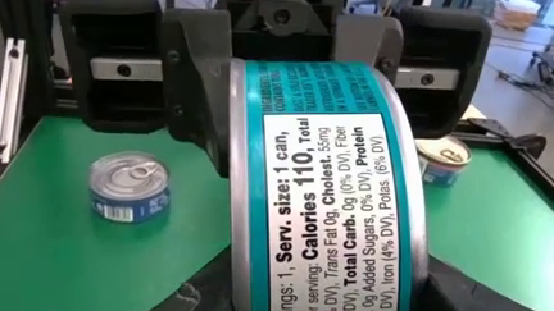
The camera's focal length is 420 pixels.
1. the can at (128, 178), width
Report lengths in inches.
My estimate is 3.0 in.
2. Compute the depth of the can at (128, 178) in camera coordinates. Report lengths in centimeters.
The depth is 44.1 cm.
